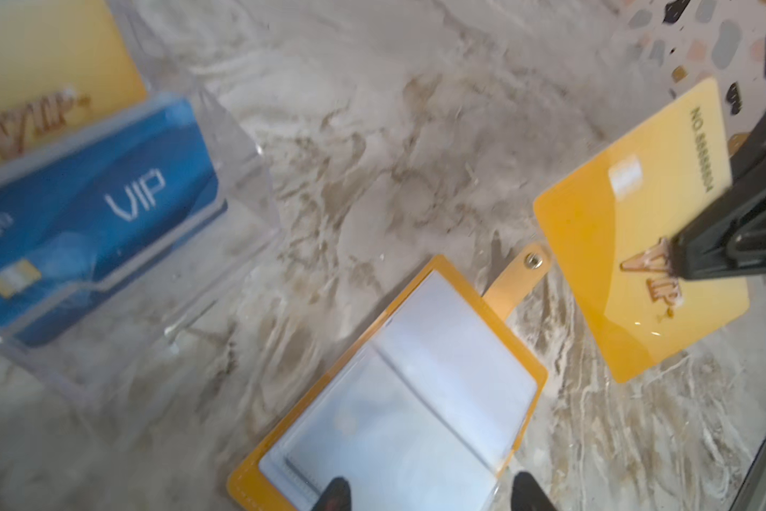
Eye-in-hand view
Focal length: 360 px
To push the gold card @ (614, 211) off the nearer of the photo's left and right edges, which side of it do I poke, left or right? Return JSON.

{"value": "left"}

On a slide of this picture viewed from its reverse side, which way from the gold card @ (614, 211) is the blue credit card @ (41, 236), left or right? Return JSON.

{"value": "right"}

